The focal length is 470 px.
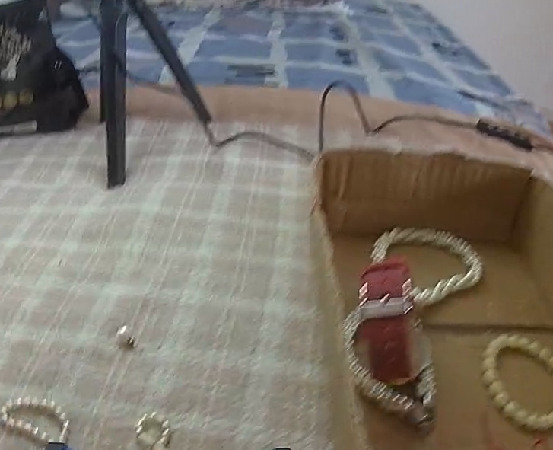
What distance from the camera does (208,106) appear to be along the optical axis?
481 mm

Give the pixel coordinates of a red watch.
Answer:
[388, 328]

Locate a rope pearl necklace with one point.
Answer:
(433,252)

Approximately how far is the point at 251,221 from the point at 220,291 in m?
0.071

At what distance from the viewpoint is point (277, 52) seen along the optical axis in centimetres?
72.5

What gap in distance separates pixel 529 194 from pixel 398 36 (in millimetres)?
731

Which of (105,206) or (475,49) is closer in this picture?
(105,206)

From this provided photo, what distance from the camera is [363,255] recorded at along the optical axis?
292 millimetres

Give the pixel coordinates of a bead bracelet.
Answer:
(532, 381)

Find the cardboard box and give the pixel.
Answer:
(335, 336)

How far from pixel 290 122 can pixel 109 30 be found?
0.192 m

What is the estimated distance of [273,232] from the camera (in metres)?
0.316

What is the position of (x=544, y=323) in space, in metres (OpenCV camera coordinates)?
(0.173, 0.049, 0.257)

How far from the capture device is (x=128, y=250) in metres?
0.291

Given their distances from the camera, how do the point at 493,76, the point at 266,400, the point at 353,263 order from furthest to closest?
1. the point at 493,76
2. the point at 353,263
3. the point at 266,400

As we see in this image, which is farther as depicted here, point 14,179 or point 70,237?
point 14,179

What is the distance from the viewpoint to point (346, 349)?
164 millimetres

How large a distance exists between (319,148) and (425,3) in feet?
4.306

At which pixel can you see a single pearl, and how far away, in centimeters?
[127, 338], 23.2 centimeters

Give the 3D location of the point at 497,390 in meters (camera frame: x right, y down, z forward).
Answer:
(0.120, 0.077, 0.215)

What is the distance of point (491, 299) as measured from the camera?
27.0cm

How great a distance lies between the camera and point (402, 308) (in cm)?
18.7
